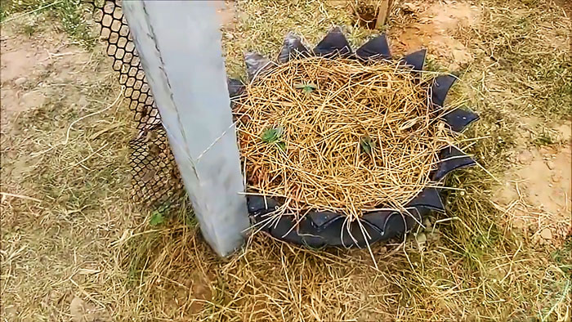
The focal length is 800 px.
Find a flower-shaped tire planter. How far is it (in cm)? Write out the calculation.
Position in the image: (368, 221)
Edges: (346, 245), (377, 37)
Apparent size = sqrt((377 - 346)**2 + (245 - 37)**2) = 210 px
Actual size ~ 54.0 cm
Depth = focal length * actual size / apparent size = 800 * 54.0 / 210 = 205.7 cm
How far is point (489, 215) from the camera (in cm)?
226.8
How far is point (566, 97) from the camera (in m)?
2.59
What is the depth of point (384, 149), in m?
2.14
